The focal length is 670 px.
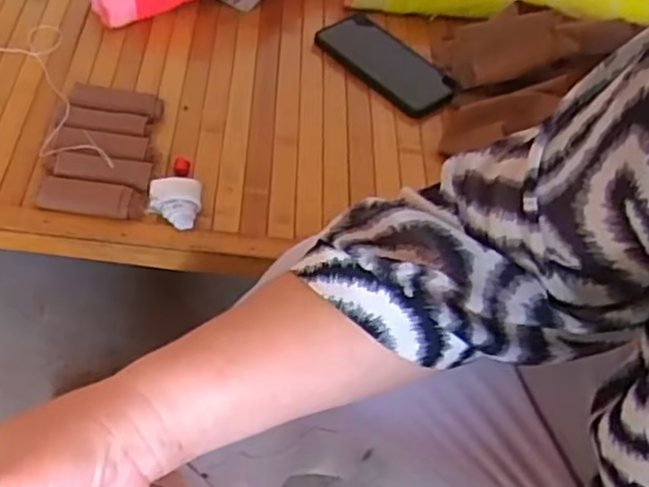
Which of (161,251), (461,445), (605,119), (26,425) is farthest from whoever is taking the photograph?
(161,251)

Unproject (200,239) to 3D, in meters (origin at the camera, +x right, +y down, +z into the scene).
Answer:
(-0.114, -0.004, 0.597)

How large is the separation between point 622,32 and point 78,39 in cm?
61.8

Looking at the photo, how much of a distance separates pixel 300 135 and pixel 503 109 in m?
0.209

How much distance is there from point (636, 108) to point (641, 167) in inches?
0.96

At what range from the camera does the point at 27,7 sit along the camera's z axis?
77.6 cm

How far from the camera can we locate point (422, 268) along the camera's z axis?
337 mm

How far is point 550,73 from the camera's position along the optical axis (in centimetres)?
79.5

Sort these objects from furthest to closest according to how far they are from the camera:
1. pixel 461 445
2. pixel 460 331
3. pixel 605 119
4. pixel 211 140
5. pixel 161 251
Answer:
pixel 211 140 → pixel 161 251 → pixel 461 445 → pixel 460 331 → pixel 605 119

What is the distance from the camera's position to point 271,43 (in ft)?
2.718

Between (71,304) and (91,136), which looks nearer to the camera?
(91,136)

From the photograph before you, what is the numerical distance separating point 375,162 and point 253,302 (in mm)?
416

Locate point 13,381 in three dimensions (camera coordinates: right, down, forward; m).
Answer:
(-0.395, 0.175, 0.784)

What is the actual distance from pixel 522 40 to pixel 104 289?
1.913 ft

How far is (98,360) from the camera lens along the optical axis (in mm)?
835

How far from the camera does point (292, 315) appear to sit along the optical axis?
32.7cm

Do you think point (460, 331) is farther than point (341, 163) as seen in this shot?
No

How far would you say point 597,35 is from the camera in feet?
2.781

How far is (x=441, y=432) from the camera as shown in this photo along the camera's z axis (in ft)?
1.373

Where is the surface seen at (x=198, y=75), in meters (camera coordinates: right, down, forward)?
(-0.146, -0.190, 0.754)

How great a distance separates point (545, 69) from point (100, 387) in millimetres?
656

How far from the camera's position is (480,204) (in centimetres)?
35.0

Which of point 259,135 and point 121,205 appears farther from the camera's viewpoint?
point 259,135
